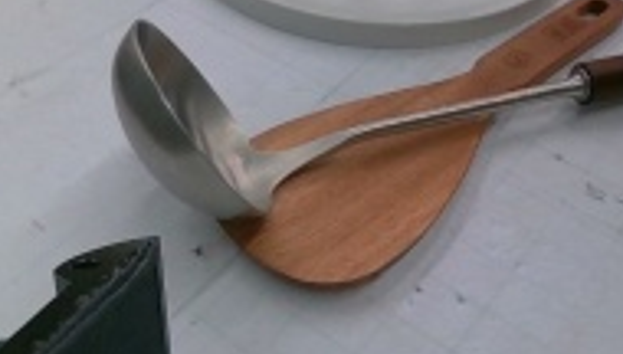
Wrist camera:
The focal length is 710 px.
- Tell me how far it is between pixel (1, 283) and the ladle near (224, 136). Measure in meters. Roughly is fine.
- Approximately 0.09 m.
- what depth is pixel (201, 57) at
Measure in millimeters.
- Approximately 314 mm.
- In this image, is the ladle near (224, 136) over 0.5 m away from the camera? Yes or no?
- No.
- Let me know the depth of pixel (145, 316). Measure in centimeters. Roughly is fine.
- Approximately 9 cm.
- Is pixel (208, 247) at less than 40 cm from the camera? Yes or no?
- Yes.
